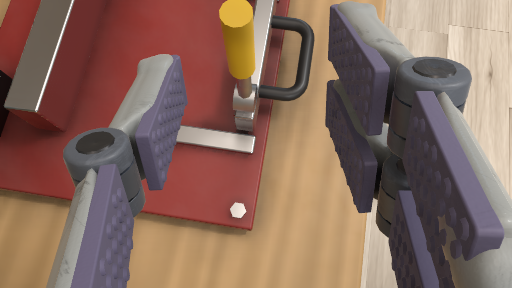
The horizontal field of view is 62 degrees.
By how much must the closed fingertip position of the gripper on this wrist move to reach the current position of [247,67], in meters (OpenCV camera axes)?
(-0.005, -0.029, 0.105)

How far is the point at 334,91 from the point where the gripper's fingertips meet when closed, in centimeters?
2.7

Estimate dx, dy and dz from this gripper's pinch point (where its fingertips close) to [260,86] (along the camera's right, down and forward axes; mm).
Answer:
(3, -29, 182)

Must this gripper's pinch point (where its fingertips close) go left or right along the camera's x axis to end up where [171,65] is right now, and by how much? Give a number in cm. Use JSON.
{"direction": "left", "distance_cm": 2.7}

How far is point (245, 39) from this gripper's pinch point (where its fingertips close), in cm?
8.5

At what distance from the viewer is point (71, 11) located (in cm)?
31.0

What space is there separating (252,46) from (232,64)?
0.018m

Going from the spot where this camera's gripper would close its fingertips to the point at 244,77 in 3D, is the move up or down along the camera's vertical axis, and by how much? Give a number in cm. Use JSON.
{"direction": "up", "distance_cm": 2.5}

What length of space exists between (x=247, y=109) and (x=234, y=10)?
0.323 feet

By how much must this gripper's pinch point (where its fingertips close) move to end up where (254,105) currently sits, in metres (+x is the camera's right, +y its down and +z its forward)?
(-0.001, -0.013, 0.162)

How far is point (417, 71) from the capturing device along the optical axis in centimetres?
8.7

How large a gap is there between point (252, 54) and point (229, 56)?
0.041ft

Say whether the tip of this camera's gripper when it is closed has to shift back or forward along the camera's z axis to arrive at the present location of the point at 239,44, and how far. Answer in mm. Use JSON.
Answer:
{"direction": "forward", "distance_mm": 79}

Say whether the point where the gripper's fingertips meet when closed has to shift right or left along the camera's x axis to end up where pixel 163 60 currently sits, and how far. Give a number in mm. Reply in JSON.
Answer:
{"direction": "left", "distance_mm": 29}

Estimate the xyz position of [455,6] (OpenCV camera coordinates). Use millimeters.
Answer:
(662, -456, 1401)

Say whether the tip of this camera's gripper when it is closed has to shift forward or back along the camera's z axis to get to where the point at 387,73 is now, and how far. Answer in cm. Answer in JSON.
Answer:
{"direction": "back", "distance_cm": 3.7}

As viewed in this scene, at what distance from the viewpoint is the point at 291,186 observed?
329 mm

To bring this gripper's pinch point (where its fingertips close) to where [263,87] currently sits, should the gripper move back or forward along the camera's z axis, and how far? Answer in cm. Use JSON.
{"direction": "forward", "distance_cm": 18.1}

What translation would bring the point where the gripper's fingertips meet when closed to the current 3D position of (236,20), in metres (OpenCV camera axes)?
(-0.009, -0.043, 0.065)

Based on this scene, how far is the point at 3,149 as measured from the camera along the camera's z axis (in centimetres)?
32.8
